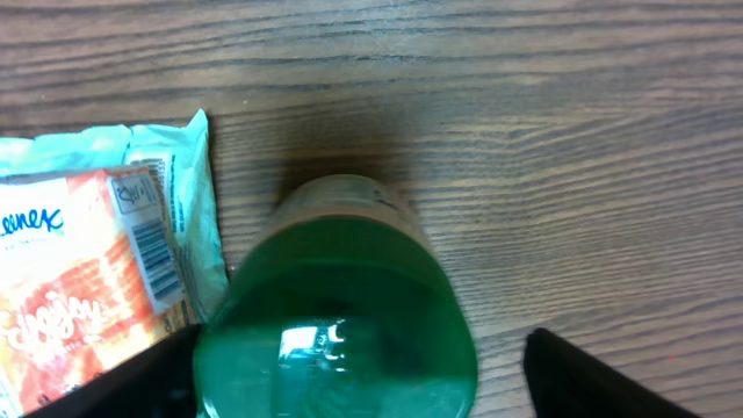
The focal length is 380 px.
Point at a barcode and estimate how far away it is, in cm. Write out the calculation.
Pixel: (160, 276)
Edge pixels: (145, 223), (166, 294)
Apparent size = √((166 - 145)² + (294 - 223)²) = 74 px
True size ≈ 2.4 cm
Distance = focal length × true size / apparent size = 380 × 2.4 / 74 = 12.3 cm
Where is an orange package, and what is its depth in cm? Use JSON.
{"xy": [94, 301], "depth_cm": 11.3}
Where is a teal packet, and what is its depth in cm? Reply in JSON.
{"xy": [168, 149], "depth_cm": 13.8}
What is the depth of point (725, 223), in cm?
16.9
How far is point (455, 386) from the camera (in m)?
0.081
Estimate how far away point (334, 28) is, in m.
0.141
